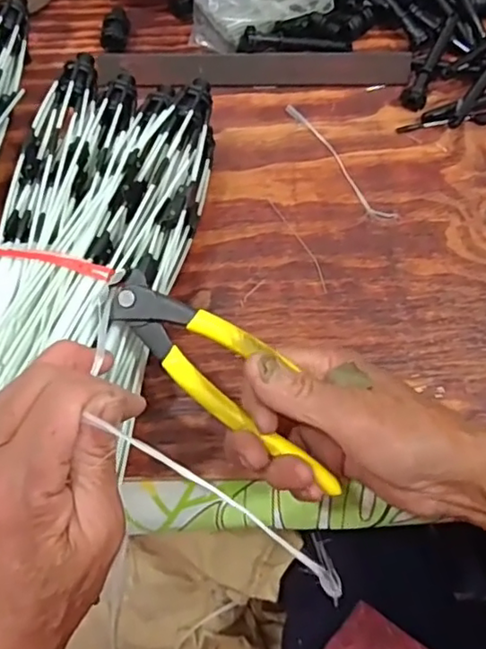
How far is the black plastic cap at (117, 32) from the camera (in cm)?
53.4
